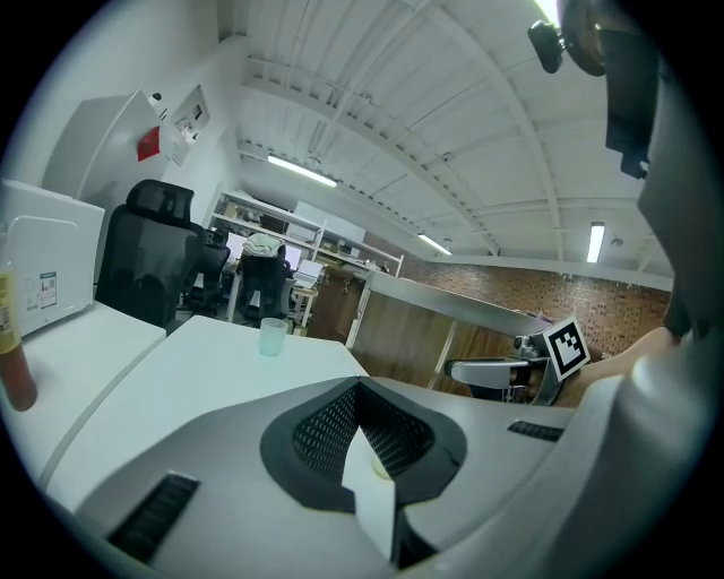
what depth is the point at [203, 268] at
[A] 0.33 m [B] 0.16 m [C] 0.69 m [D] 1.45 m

D

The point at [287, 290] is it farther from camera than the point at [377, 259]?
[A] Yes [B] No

B

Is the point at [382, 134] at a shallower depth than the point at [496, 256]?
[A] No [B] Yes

B

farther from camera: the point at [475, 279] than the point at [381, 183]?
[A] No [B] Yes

B

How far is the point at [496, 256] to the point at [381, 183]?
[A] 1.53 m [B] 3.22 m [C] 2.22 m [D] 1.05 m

B

